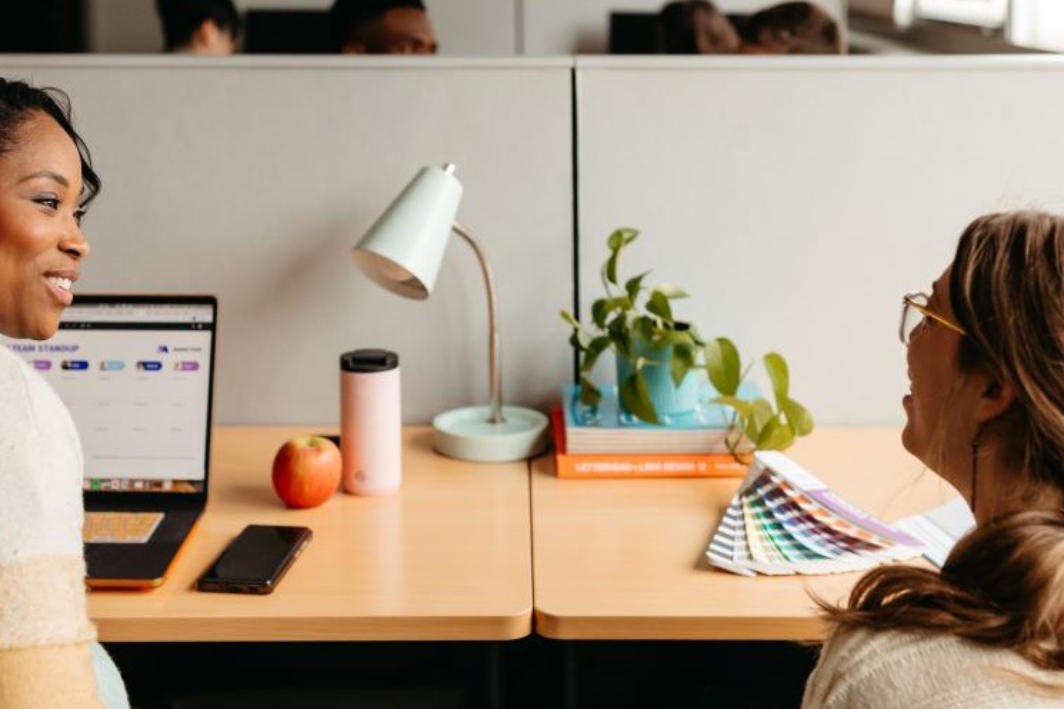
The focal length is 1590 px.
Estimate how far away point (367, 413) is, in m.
1.847
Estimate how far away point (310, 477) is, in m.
1.784
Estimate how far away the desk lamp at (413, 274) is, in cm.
196.7
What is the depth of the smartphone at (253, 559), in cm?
158.7
